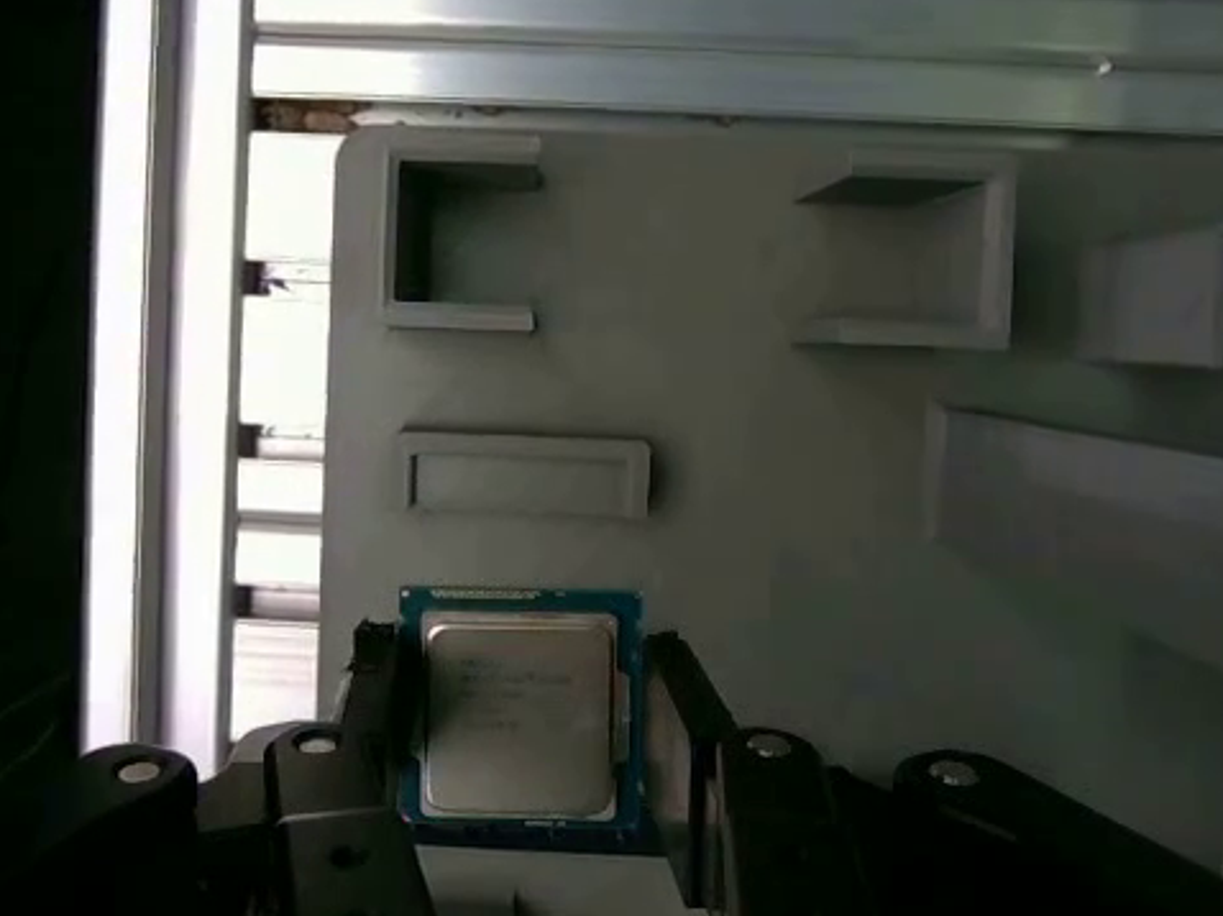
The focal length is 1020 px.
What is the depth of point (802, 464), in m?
0.237
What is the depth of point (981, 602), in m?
0.237
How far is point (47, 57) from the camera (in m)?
1.089
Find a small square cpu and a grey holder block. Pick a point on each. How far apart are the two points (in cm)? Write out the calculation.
Small square cpu: pixel (530, 671), depth ≈ 15.4 cm
Grey holder block: pixel (919, 223), depth ≈ 23.0 cm
Gap in the image plane ≈ 12.1 cm
Depth gap = 23.0 − 15.4 = 7.6 cm
Total distance = √(gap in the image plane² + depth gap²) = √(12.1² + 7.6²) = 14.3 cm
